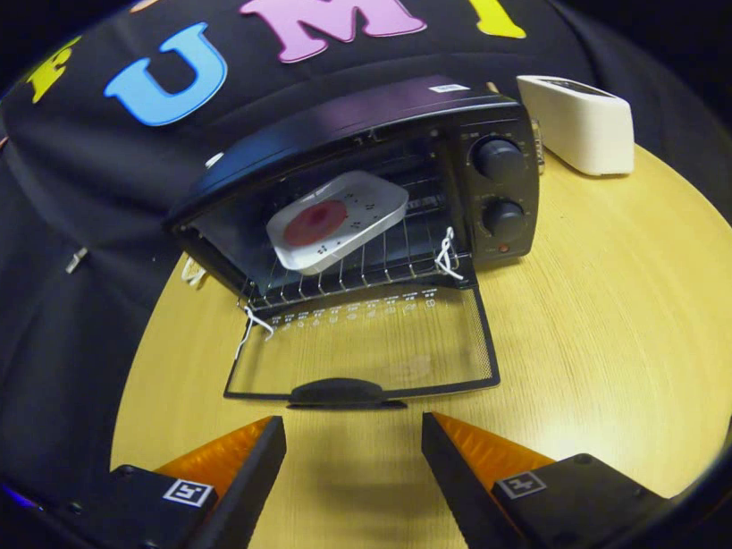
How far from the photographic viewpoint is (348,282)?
285 mm

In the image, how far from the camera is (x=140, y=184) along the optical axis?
60.2 cm

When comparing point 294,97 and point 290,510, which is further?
point 294,97

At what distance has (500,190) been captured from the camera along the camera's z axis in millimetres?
205

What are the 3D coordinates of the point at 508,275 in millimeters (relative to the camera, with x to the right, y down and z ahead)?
(149, -1, 283)

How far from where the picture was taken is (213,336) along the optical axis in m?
0.40

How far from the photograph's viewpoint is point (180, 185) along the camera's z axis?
667mm

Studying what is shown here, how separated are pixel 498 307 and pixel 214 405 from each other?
359mm

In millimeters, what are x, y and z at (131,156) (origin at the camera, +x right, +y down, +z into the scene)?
(-632, -399, 546)

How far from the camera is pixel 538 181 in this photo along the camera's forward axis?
0.646 feet

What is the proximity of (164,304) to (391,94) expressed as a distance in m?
0.67

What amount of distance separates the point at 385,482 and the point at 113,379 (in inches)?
34.15

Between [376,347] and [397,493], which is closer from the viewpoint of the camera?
[397,493]

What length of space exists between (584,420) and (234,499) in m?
0.24

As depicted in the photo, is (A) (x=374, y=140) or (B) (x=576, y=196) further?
(B) (x=576, y=196)

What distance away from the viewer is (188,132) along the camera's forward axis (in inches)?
22.24

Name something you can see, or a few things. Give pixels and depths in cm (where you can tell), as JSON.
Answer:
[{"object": "black toaster oven", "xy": [399, 147]}, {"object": "wire rack", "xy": [355, 267]}, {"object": "white square plate", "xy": [338, 219], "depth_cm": 31.6}, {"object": "round wooden table", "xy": [596, 325], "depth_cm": 20.2}, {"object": "white box-shaped appliance", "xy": [578, 124]}]

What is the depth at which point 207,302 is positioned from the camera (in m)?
0.48
